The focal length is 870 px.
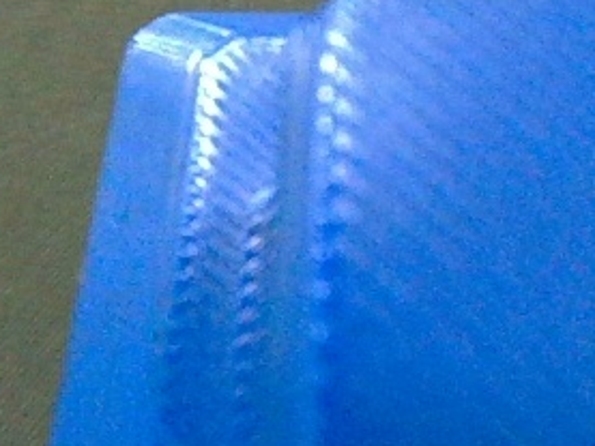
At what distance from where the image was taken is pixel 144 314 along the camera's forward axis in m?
0.074

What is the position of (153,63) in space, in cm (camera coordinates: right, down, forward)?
(-1.5, -1.7, 9.1)

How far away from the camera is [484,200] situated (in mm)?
59

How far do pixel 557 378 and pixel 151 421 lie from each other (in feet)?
0.100

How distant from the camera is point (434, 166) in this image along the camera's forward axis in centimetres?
6.0

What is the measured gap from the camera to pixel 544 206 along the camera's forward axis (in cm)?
5.9

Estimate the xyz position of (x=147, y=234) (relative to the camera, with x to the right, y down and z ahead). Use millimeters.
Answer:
(-13, 1, 79)

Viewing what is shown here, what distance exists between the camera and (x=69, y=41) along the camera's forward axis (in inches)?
11.30

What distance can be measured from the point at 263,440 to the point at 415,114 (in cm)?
2.4

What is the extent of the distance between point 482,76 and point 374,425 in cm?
2.6

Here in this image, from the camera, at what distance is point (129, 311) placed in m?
0.074

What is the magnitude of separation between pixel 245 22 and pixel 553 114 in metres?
0.043

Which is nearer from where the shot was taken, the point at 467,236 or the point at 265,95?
the point at 467,236

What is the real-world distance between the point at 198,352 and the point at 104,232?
0.057 ft

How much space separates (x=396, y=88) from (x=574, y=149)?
13mm

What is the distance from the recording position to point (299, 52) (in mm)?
65

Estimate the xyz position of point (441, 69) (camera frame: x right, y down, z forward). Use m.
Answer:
(0.011, -0.011, 0.063)

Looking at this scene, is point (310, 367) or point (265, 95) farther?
point (265, 95)

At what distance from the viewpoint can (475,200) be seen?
59 millimetres

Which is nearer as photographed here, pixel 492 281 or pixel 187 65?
pixel 492 281

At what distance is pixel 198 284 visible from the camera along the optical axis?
0.073m
